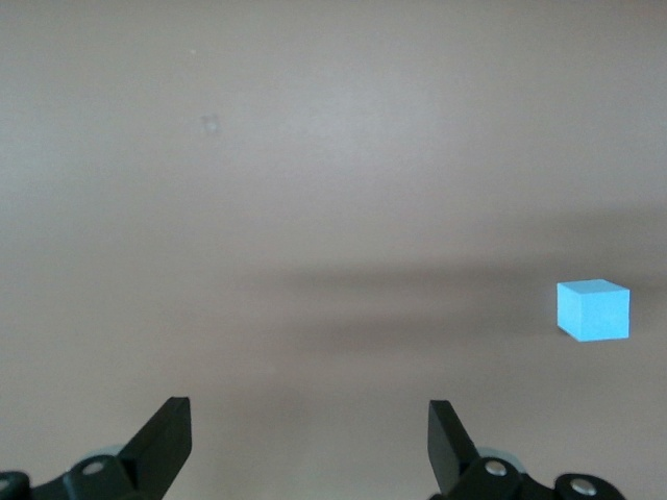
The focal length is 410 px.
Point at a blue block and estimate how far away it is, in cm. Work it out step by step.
Position in the image: (595, 309)
Edge pixels: (593, 279), (593, 341)
Span in pixels = 341 - 279 = 62 px
Physical span ~ 8.2 cm
Depth = focal length * physical span / span in pixels = 410 * 8.2 / 62 = 54.2 cm
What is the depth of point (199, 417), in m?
0.613
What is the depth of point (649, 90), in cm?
49.5
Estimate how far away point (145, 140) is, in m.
0.538
